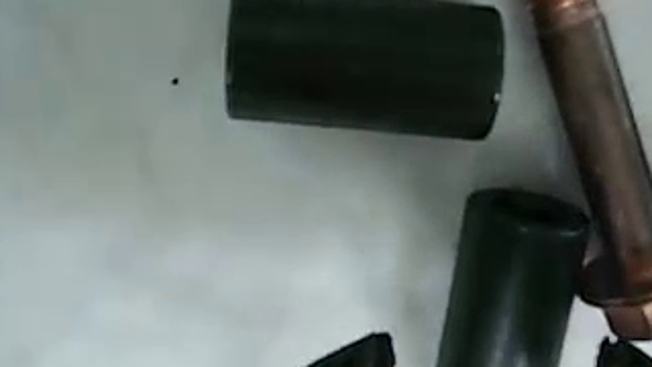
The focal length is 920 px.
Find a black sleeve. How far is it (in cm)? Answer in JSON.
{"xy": [510, 317], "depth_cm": 12.7}
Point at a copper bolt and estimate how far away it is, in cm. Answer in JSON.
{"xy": [587, 60], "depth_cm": 12.4}
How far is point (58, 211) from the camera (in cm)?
13.1
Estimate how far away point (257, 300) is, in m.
0.14
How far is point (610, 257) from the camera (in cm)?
13.3
